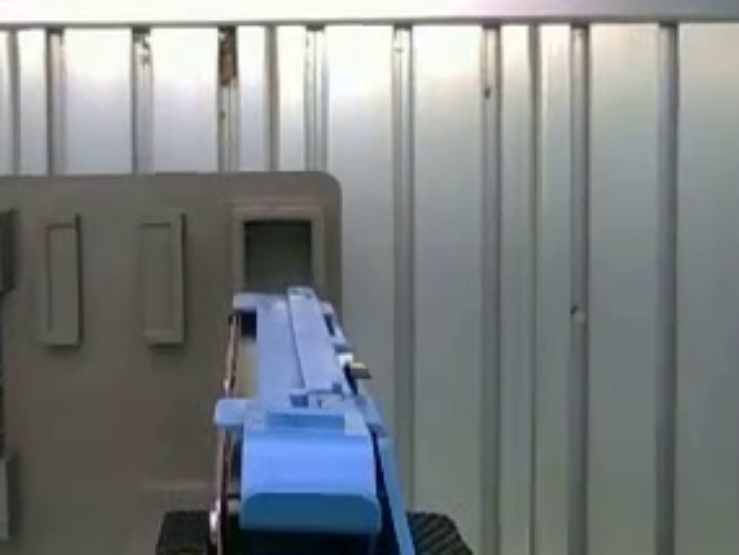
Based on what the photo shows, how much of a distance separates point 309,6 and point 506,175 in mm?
118

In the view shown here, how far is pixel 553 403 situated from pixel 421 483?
7.1 centimetres

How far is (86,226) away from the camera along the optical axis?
0.453m

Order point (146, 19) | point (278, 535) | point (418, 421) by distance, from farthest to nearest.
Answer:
1. point (418, 421)
2. point (146, 19)
3. point (278, 535)

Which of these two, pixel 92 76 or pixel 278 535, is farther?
pixel 92 76

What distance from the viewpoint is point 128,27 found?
1.489 feet

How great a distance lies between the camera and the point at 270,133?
46.5cm

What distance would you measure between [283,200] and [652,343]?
0.592 ft

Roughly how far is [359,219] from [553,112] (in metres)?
0.100

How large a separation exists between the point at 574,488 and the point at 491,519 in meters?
0.040

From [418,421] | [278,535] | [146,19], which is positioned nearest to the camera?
[278,535]

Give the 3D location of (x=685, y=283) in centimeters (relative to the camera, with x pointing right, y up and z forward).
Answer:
(14.2, -0.1, 49.1)

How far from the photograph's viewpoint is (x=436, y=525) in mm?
164

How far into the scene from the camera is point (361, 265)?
0.477 metres

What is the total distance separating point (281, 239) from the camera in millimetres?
462

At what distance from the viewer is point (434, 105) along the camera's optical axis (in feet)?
1.545

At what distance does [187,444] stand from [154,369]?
3.8 centimetres

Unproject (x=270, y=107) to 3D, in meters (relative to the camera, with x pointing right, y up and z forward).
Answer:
(-0.045, 0.078, 0.464)

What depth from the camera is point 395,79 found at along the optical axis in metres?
0.469

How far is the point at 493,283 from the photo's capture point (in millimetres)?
484

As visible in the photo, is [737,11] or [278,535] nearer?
[278,535]

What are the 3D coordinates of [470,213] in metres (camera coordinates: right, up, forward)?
(0.045, 0.030, 0.479)

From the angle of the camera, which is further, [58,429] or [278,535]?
[58,429]
